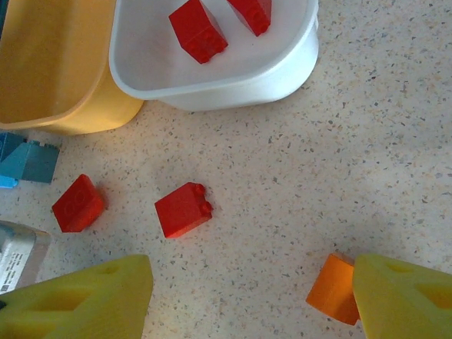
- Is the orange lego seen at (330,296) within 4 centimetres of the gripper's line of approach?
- Nope.
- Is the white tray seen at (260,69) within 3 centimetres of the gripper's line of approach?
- Nope.
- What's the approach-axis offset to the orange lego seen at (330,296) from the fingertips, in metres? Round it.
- Close to 0.05 metres.
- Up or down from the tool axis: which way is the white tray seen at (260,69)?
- Move the gripper up.
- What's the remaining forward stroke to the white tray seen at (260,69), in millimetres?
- It's 114 millimetres.
